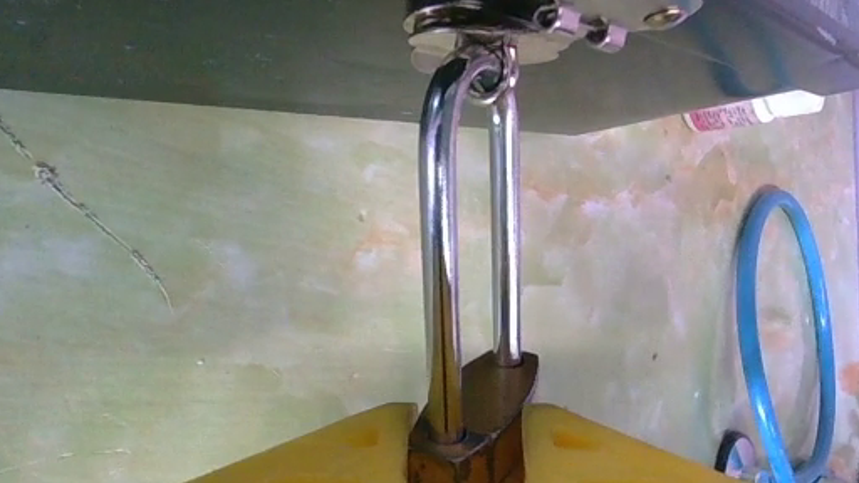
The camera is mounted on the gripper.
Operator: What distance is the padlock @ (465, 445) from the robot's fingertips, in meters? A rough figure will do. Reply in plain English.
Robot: From the fingertips, the distance to the padlock @ (465, 445) comes to 0.02 meters.
